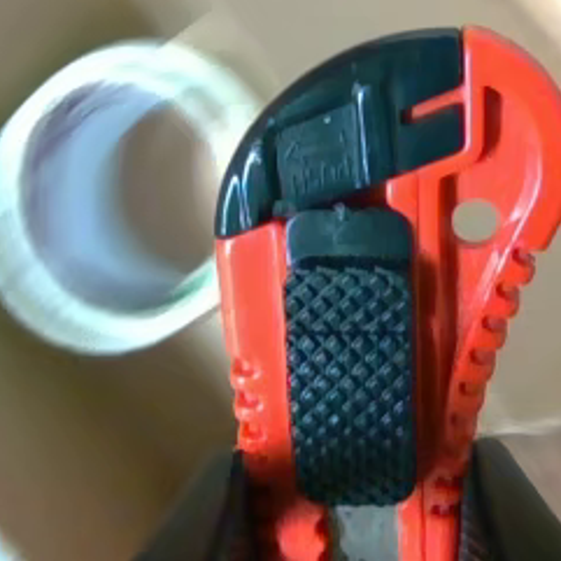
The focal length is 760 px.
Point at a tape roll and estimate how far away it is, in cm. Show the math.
Position in the image: (96, 275)
Endpoints: (77, 349), (137, 43)
Apparent size = sqrt((137 - 77)^2 + (349 - 43)^2) = 312 px
Physical size: about 10.1 cm
Depth = focal length * physical size / apparent size = 760 * 10.1 / 312 = 24.6 cm
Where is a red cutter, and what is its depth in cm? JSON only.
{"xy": [417, 129], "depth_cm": 7.5}
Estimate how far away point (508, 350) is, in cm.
29.3
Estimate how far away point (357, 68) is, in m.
0.07
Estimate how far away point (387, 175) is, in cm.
7.6
